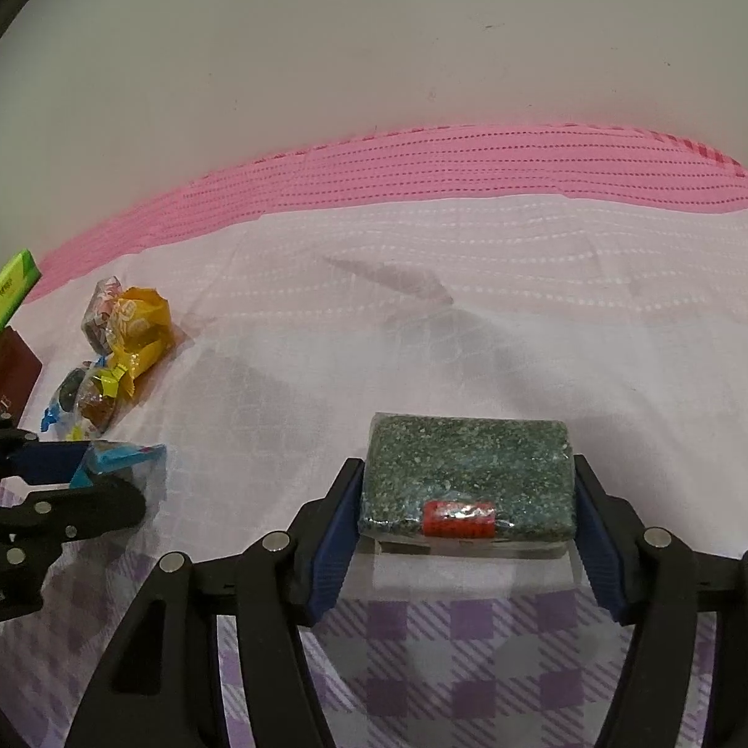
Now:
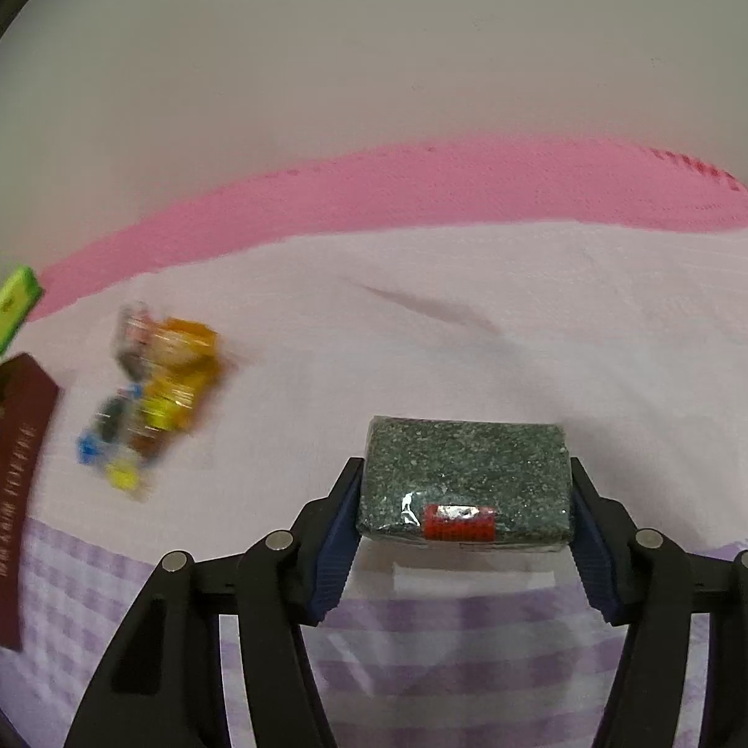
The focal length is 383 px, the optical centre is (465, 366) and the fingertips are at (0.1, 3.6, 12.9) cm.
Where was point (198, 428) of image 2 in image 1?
[145, 397]
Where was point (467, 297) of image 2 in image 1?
[450, 274]
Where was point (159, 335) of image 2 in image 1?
[118, 304]
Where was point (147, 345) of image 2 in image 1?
[109, 316]
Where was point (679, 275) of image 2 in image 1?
[679, 253]
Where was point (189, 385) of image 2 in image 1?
[141, 354]
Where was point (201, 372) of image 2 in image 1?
[154, 342]
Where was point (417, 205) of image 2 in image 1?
[401, 184]
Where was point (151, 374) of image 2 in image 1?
[112, 345]
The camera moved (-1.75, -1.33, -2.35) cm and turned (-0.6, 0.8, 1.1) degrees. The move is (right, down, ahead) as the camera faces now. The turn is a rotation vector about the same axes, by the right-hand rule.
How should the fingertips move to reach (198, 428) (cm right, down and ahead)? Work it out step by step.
Same point in image 1: (145, 397)
Lens distortion: too large to triangulate
Depth by eye ≈ 17.2 cm
Right of the camera ≈ -14.8 cm
Down from the camera ≈ 3.4 cm
From the fingertips = (right, down, depth) − fingertips = (-14.8, 3.4, 17.2) − (0.1, 3.6, 12.9) = (-14.9, -0.2, 4.3) cm
Is that point where the fingertips would close? no
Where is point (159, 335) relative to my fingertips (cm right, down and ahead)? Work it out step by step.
Same point in image 1: (118, 304)
Lens distortion: too large to triangulate
Depth by eye ≈ 15.7 cm
Right of the camera ≈ -16.6 cm
Down from the camera ≈ -1.7 cm
From the fingertips = (right, down, depth) − fingertips = (-16.6, -1.7, 15.7) − (0.1, 3.6, 12.9) = (-16.7, -5.3, 2.8) cm
Is that point where the fingertips would close? no
